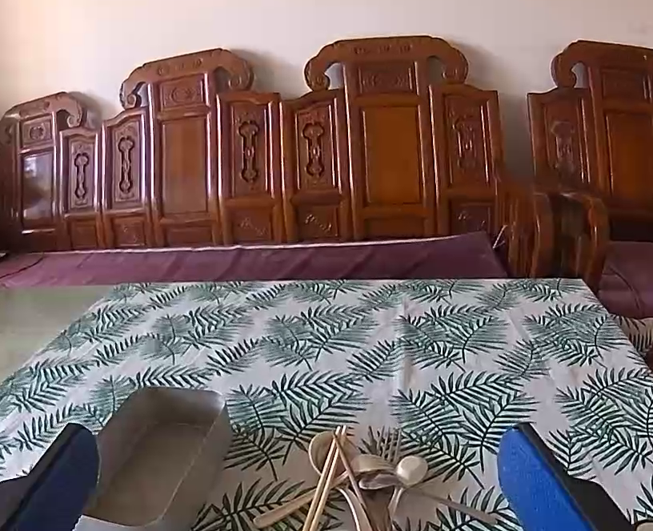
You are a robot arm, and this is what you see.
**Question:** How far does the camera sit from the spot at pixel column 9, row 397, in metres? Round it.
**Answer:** approx. 0.61 metres

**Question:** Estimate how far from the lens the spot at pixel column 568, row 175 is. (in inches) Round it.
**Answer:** approx. 56 inches

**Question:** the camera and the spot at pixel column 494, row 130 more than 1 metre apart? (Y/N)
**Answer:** Y

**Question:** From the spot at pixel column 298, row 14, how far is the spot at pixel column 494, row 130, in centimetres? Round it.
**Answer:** approx. 75 centimetres

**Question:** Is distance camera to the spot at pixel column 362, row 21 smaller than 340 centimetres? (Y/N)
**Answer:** Y

